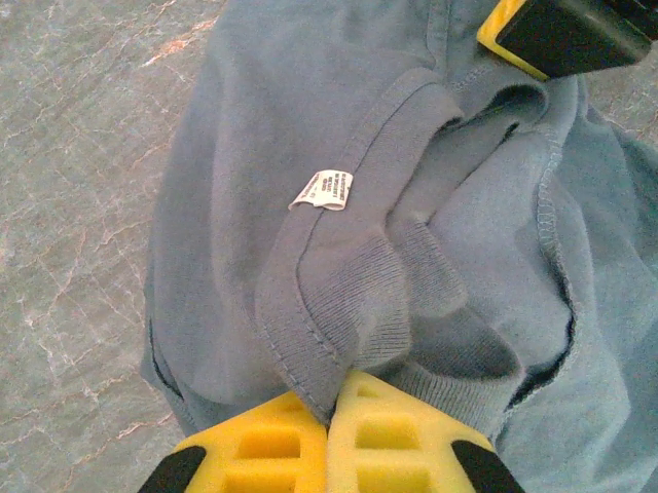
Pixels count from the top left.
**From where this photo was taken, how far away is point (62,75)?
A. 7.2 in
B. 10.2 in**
B. 10.2 in

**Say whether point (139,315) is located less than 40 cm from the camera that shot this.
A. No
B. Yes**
B. Yes

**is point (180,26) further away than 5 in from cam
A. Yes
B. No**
A. Yes

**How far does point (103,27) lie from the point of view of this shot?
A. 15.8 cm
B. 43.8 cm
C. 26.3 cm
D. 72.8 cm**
C. 26.3 cm

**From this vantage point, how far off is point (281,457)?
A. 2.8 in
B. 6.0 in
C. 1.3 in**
A. 2.8 in

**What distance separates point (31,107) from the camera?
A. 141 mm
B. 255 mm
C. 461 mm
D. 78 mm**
B. 255 mm

